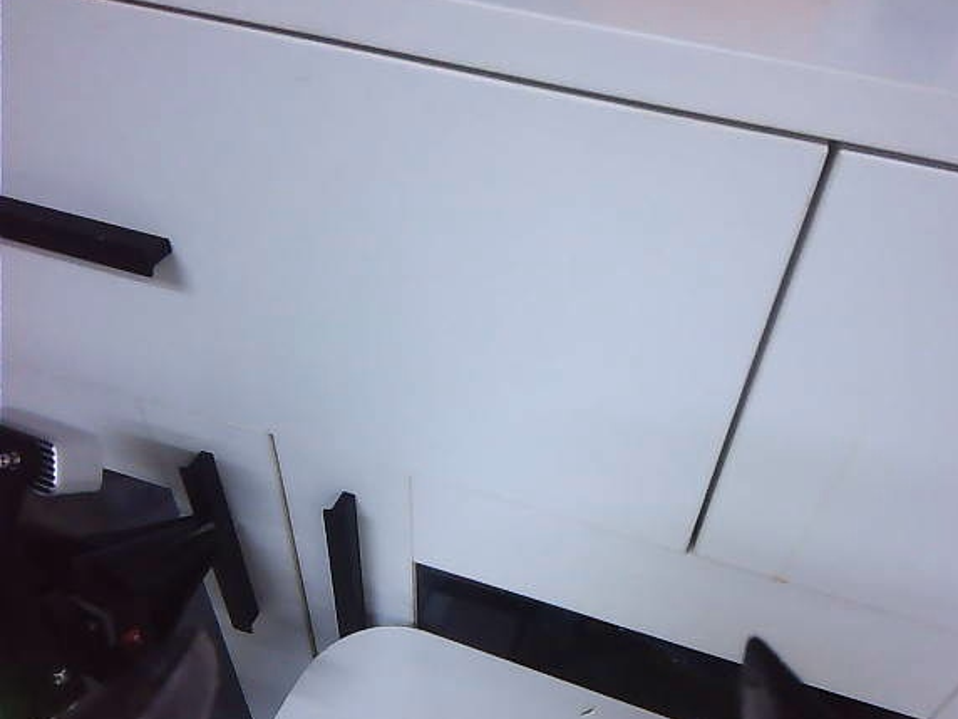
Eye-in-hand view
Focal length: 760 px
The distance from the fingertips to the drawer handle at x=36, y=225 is twenty-eight centimetres.
